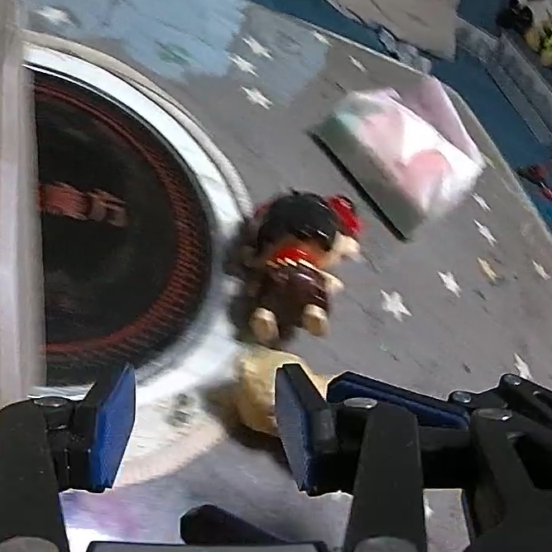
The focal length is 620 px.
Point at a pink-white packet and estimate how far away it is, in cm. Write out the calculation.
Pixel: (402, 151)
Opposite edges: (358, 90), (457, 204)
Apparent size = √((457 - 358)² + (204 - 90)²) = 151 px
Actual size ≈ 12.4 cm
Distance = focal length · actual size / apparent size = 620 · 12.4 / 151 = 50.9 cm
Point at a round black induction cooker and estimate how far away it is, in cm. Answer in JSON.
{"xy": [121, 233], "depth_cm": 34.9}
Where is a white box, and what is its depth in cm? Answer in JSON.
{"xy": [1, 109], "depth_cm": 26.1}
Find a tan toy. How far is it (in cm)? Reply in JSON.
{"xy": [257, 382], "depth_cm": 28.3}
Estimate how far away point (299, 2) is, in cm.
172.3
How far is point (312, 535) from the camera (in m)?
0.274
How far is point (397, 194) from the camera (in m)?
0.475
